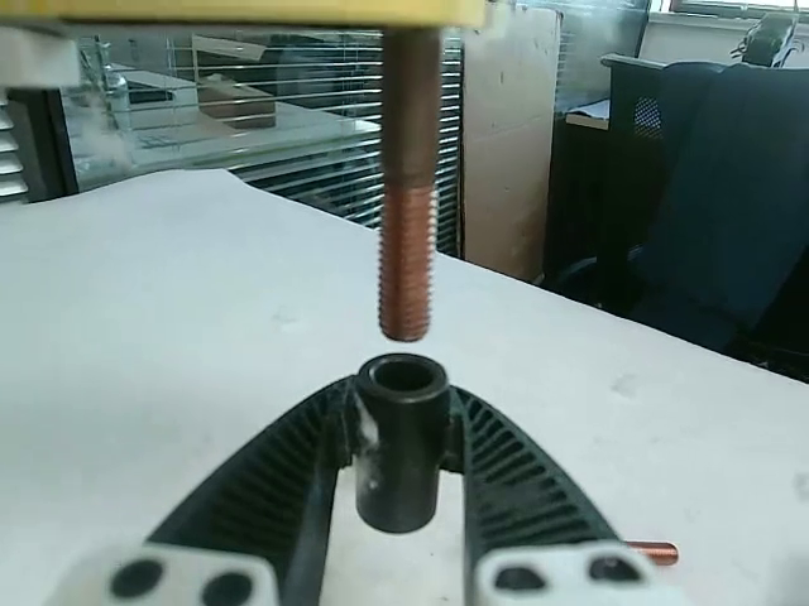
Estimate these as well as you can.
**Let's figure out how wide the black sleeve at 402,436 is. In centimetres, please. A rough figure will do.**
~2 centimetres.

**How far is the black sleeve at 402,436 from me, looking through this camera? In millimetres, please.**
~119 millimetres.

